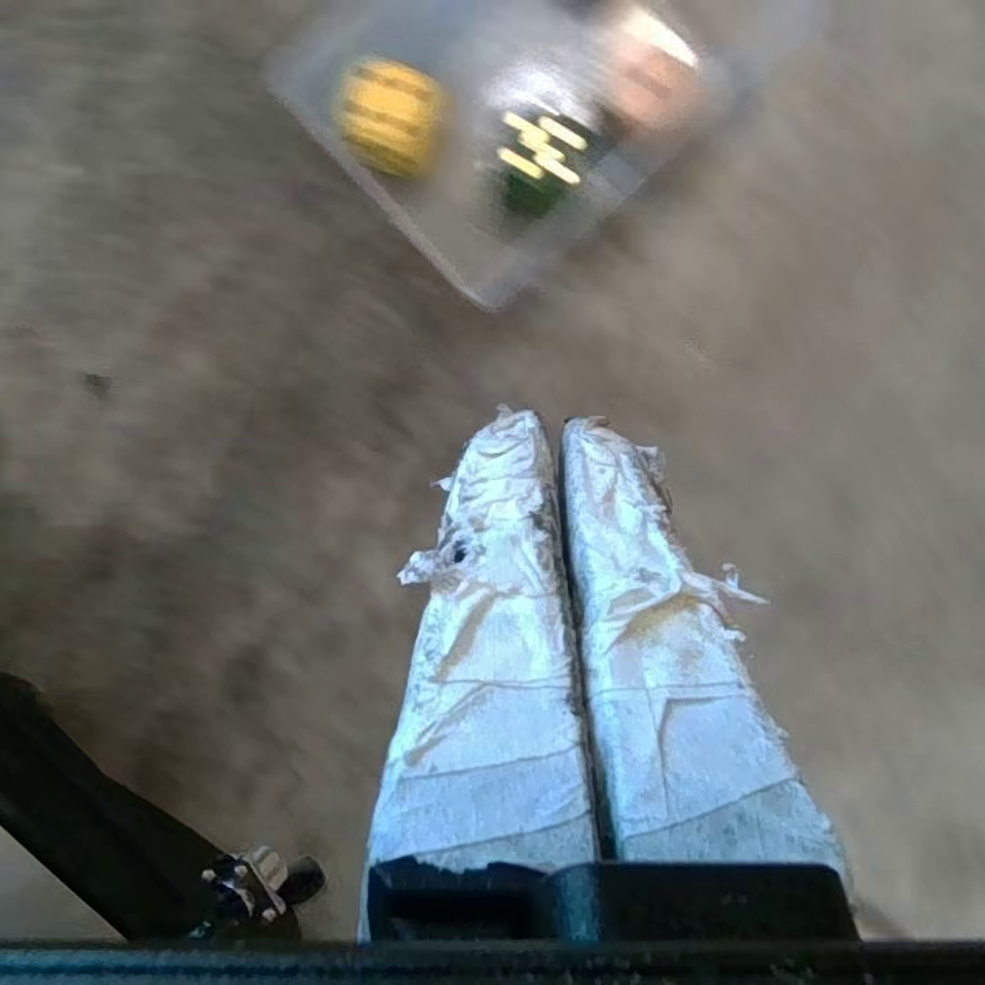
estimated width of the green die at pixel column 543, row 159 (centimeters):
5.3
depth at the yellow die at pixel column 391, row 97 (centimeters):
52.6
